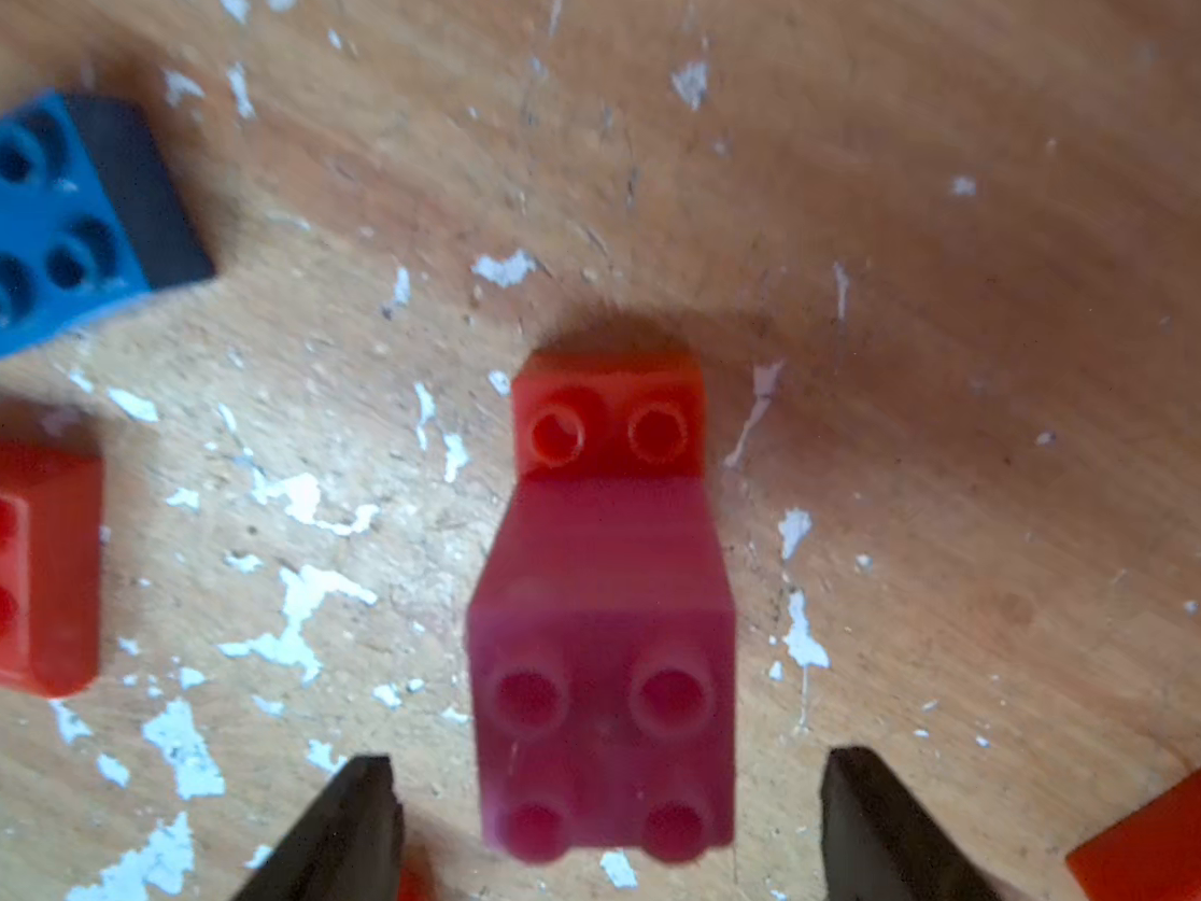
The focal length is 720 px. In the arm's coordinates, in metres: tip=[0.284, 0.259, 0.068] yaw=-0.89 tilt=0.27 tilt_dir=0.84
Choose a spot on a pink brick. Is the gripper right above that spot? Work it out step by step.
Pink brick: at (601, 644)
Where the gripper would land: (615, 793)
Gap right in the image ≈ -0.001 m
Gap up in the image ≈ 0.025 m
Image right, in the arm's axes = (cos(yaw), sin(yaw)) = (cos(-0.89), sin(-0.89)) = (0.629, -0.777)
Image up, in the arm's axes = (-sin(yaw), cos(yaw)) = (0.777, 0.629)
Move = gap right · image right + gap up · image up = -0.001 · (0.629, -0.777) + 0.025 · (0.777, 0.629) = (0.019, 0.017) m
Target = tip + move = (0.284, 0.259) + (0.019, 0.017) = (0.303, 0.276) m
Length of the move = √(0.019² + 0.017²) = 0.025 m
Lined up (within 0.02 m)? 0.025 ≥ 0.02, so no
